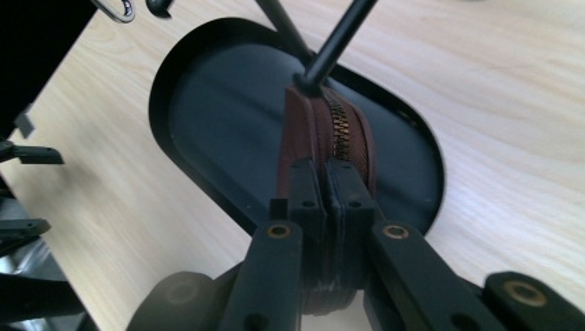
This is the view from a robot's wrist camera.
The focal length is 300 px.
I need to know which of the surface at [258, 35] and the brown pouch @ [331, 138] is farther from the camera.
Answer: the surface at [258, 35]
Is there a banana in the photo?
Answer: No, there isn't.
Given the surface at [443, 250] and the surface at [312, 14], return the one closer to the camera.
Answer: the surface at [443, 250]
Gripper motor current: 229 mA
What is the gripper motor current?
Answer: 229 mA
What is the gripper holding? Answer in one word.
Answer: Pouch
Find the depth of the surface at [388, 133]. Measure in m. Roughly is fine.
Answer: approx. 0.24m
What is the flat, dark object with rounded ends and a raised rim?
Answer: A tray
